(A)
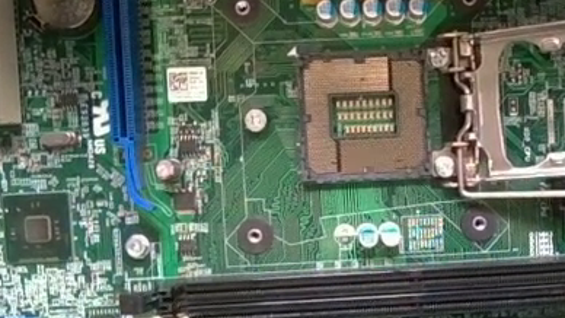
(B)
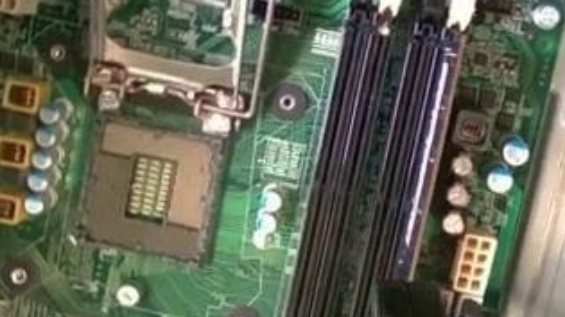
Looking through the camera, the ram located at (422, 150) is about 212 mm away.
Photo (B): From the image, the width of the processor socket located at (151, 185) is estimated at 41 mm.
